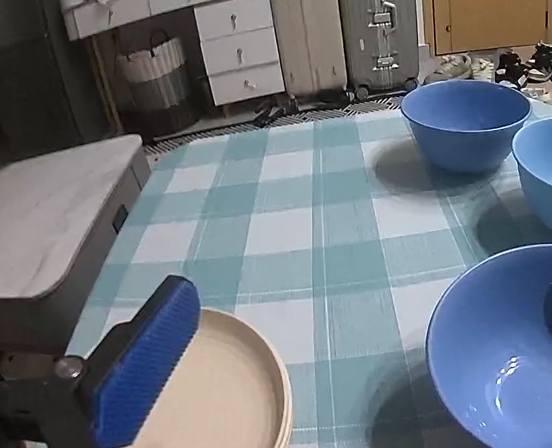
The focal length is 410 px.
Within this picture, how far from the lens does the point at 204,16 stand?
1657 millimetres

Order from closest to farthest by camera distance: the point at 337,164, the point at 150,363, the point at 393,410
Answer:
the point at 150,363
the point at 393,410
the point at 337,164

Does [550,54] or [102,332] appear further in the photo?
[550,54]

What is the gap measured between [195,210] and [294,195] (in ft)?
0.450

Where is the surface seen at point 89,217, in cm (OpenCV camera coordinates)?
(-37.6, 0.0, 76.8)

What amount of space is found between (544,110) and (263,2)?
141.5 centimetres

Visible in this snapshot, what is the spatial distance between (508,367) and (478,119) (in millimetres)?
394

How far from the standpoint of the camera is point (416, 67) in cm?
177.2

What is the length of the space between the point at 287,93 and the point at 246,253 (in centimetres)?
156.3

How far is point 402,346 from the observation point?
1.052ft

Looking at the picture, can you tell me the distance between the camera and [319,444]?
0.894 feet

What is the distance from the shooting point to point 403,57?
5.688 feet

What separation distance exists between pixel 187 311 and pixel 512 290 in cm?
23.9

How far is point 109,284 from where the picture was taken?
1.519ft

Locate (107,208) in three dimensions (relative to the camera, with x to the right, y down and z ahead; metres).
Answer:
(-0.359, -0.020, 0.825)

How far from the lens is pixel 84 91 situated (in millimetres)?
1958

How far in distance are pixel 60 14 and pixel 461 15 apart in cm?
228.8

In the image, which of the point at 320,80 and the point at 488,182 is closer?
the point at 488,182

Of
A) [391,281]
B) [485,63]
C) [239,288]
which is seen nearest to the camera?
[391,281]

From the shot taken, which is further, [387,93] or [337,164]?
[387,93]

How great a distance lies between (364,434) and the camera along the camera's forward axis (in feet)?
0.884

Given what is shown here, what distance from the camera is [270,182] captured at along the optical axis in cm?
57.0

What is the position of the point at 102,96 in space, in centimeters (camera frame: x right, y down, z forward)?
(-97.8, -64.0, 203.7)
